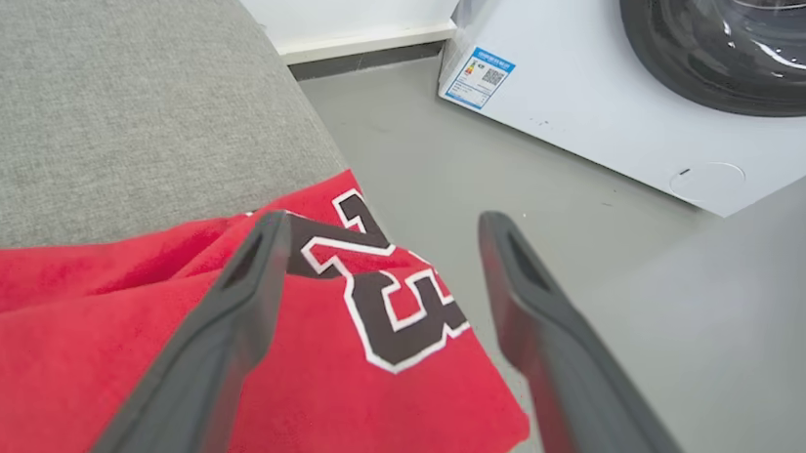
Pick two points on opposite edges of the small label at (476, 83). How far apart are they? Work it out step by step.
Actual size ≈ 9.9 cm
Endpoints: (462, 104), (497, 56)
Size in the image = sqrt((497 - 462)^2 + (104 - 56)^2) = 59 px
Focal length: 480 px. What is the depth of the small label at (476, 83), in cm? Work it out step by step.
Depth = focal length * actual size / size in the image = 480 * 9.9 / 59 = 80.5 cm
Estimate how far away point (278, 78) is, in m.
0.27
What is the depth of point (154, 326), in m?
0.14
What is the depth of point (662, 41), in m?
0.62
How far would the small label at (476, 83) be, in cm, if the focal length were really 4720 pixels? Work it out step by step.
Depth = focal length * actual size / size in the image = 4720 * 9.9 / 59 = 792.0 cm
